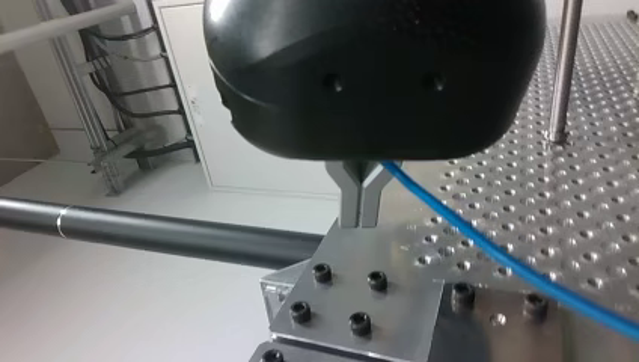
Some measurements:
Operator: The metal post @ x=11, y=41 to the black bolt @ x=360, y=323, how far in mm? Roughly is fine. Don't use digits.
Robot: One thousand six hundred sixty-nine millimetres.
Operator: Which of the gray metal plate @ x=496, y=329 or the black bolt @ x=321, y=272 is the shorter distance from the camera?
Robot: The gray metal plate.
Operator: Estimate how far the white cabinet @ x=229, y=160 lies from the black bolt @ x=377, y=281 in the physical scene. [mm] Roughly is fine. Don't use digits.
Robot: One thousand five hundred sixty-five millimetres.
